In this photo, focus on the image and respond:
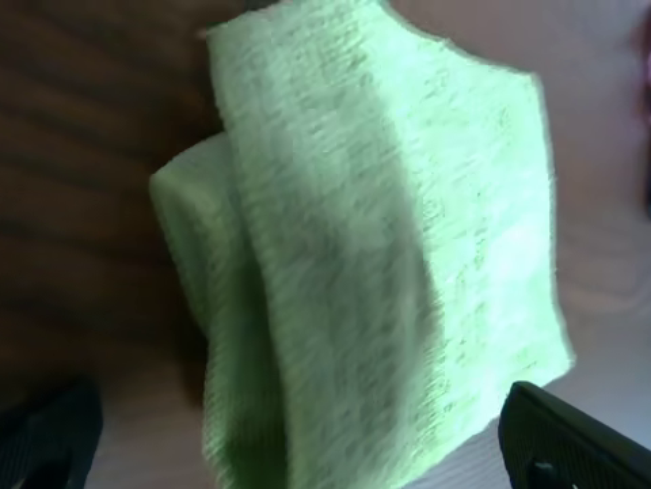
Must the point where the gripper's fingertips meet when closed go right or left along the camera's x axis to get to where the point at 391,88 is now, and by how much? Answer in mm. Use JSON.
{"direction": "right", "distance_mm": 24}

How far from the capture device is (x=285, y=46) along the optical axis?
0.098 meters

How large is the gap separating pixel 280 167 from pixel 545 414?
69mm

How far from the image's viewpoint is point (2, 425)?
6.6 centimetres

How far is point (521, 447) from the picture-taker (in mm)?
89

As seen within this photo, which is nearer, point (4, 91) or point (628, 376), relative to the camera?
point (4, 91)

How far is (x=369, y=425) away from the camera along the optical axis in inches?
3.90

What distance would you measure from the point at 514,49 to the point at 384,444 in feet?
0.732

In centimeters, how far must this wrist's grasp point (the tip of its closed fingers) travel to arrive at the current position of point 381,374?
2.2

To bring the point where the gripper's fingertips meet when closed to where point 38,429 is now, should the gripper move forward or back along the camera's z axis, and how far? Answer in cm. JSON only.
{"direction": "back", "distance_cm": 2.3}

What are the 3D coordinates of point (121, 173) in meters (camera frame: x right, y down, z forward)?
(-0.048, -0.017, 0.099)

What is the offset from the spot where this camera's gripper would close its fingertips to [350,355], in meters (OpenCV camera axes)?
(0.013, -0.010, 0.003)

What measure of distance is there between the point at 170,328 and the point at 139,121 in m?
0.051

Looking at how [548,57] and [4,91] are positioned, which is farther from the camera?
[548,57]

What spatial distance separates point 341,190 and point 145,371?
2.49 inches

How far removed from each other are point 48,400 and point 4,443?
1.2 centimetres

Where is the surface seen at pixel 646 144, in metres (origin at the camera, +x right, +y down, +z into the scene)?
(0.301, -0.094, 0.432)

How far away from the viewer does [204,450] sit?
114mm

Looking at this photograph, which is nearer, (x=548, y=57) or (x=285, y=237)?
(x=285, y=237)

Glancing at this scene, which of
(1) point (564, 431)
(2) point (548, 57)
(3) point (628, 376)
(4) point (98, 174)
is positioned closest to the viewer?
(1) point (564, 431)

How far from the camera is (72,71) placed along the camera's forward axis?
0.092 metres

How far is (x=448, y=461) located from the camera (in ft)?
0.642

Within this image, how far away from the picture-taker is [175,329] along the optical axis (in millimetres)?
109

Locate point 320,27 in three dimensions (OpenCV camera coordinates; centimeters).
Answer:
(-0.1, -5.1, 10.3)

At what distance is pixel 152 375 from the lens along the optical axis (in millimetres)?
105

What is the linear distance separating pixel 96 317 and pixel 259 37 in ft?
0.236

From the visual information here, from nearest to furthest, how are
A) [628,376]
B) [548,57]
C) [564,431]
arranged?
[564,431], [548,57], [628,376]
